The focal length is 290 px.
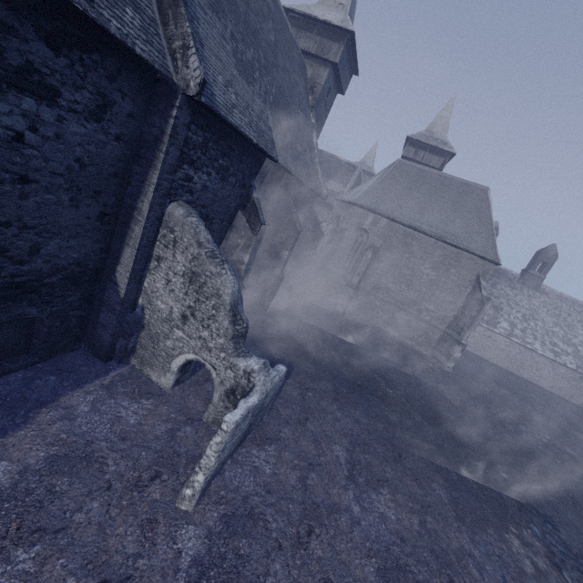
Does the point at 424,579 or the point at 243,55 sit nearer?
the point at 424,579

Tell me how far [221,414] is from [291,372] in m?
4.54

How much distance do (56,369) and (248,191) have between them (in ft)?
24.6

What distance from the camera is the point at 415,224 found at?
19734mm

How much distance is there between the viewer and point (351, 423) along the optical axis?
9992 mm

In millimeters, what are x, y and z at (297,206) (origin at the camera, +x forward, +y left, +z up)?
(15945, -324, 4659)

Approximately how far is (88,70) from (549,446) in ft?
76.3

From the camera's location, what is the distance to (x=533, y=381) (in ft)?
92.1

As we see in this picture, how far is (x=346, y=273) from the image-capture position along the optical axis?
2230 centimetres

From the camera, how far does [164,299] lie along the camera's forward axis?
7.55 m

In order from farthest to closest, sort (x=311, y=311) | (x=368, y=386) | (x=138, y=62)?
1. (x=311, y=311)
2. (x=368, y=386)
3. (x=138, y=62)

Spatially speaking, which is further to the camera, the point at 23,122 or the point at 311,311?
the point at 311,311

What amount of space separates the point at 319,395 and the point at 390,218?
14.3 m

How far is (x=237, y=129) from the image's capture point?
24.8 ft

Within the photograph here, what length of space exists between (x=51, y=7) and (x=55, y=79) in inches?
35.0

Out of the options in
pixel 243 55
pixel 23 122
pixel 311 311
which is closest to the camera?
pixel 23 122

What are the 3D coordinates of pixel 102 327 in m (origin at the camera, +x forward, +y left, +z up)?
(7.67, 4.97, -0.95)

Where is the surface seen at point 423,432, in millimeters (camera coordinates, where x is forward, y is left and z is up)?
(11406, -5151, -5507)

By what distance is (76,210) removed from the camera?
5941 mm

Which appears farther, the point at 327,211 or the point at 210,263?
the point at 327,211

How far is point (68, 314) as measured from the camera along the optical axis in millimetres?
7059

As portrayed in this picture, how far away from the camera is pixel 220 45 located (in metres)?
7.56

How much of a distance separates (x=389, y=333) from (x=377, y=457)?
12848 millimetres
